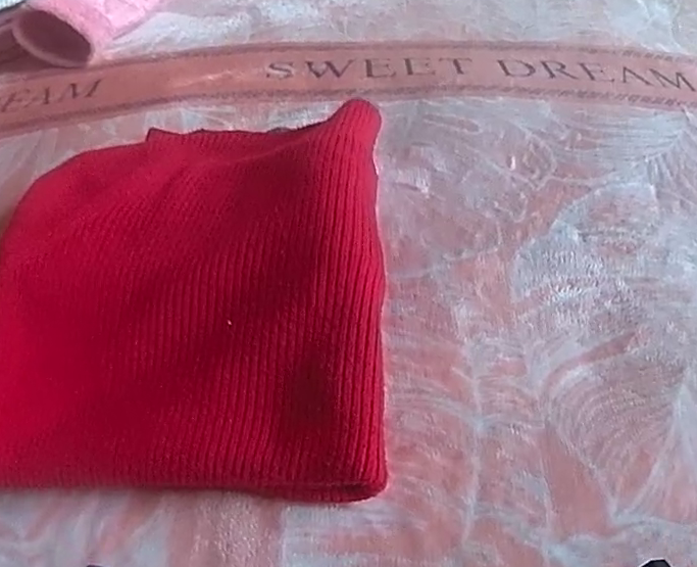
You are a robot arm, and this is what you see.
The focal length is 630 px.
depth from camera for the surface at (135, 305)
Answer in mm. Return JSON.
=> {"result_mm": 293}
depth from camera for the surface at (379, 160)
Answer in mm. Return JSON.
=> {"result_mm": 438}
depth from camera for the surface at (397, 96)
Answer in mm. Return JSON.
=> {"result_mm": 509}
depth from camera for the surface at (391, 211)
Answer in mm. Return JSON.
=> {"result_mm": 394}
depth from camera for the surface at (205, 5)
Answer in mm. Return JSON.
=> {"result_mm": 737}
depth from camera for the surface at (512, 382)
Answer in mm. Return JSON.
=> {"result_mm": 291}
